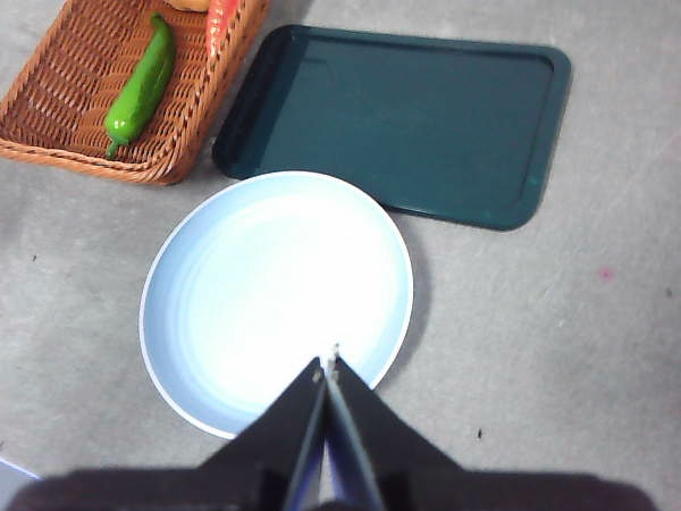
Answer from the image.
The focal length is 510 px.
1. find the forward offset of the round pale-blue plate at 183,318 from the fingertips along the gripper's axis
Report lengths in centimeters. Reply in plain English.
Looking down the gripper's axis, the fingertips are behind the round pale-blue plate at 183,318 by 25.0 centimeters.
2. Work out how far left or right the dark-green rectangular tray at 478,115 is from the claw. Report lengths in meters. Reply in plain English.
Measured left/right from the fingertips, the dark-green rectangular tray at 478,115 sits 0.117 meters to the right.
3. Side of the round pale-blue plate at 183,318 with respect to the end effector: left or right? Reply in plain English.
Aligning the TCP with the round pale-blue plate at 183,318 requires a shift to the left.
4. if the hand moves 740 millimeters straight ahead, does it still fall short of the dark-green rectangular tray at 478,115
no
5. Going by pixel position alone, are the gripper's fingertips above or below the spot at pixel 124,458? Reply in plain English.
In the frame, the gripper's fingertips are above the spot at pixel 124,458.
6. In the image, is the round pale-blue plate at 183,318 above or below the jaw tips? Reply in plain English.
The round pale-blue plate at 183,318 appears above the jaw tips in the image.
